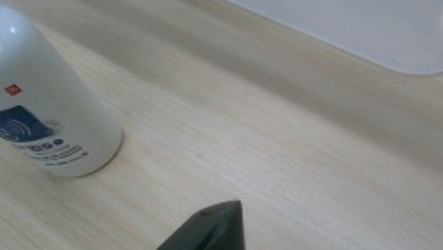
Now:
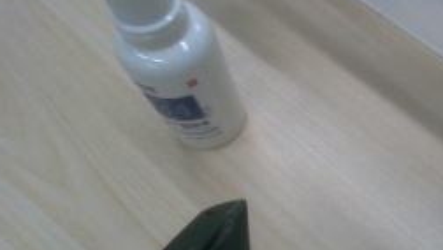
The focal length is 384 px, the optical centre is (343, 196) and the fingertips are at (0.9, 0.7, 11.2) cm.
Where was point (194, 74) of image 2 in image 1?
[11, 79]
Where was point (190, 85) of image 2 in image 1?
[12, 92]
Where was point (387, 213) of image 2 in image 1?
[285, 213]
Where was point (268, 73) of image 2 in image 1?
[148, 90]
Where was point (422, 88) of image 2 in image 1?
[314, 79]
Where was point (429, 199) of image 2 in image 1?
[332, 190]
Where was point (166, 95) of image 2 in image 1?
out of view
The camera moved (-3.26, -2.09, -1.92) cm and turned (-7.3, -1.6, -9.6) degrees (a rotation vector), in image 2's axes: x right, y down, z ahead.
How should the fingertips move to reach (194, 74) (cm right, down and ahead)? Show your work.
In image 1: (11, 79)
Lens distortion: small
With the camera's turn undone = (11, 79) rotated by (7.3, 1.6, 9.6) degrees = (40, -29)
Disparity in x = 40 - 194 = -154 px
Pixels from centre = 40 - 343 = -303 px
Depth = (focal length * move right - pixels from centre * move ahead) / disparity = (384 * (-3.26) - (-303) * (-1.92)) / (-154) = (-1251.84 - 581.76) / (-154) = -1833.6 / (-154) = 11.9 cm
Right of the camera = (x - centre x) * depth / focal length = (194 - 343) * 11.9 / 384 = -4.6 cm
Down from the camera = (y - centre y) * depth / focal length = (74 - 196) * 11.9 / 384 = -3.8 cm
From the fingertips = (right, down, depth) - fingertips = (-4.6, -3.8, 11.9) - (0.9, 0.7, 11.2) = (-5.5, -4.5, 0.7) cm
Between the fingers? no
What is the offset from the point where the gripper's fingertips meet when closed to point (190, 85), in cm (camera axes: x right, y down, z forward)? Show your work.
In image 1: (12, 92)
Lens distortion: small
With the camera's turn undone = (12, 92) rotated by (7.3, 1.6, 9.6) degrees = (40, -15)
Disparity in x = 40 - 190 = -150 px
Pixels from centre = 40 - 343 = -303 px
Depth = (focal length * move right - pixels from centre * move ahead) / disparity = (384 * (-3.26) - (-303) * (-1.92)) / (-150) = (-1251.84 - 581.76) / (-150) = -1833.6 / (-150) = 12.2 cm
Right of the camera = (x - centre x) * depth / focal length = (190 - 343) * 12.2 / 384 = -4.9 cm
Down from the camera = (y - centre y) * depth / focal length = (85 - 196) * 12.2 / 384 = -3.5 cm
From the fingertips = (right, down, depth) - fingertips = (-4.9, -3.5, 12.2) - (0.9, 0.7, 11.2) = (-5.8, -4.2, 1.0) cm
Between the fingers? no
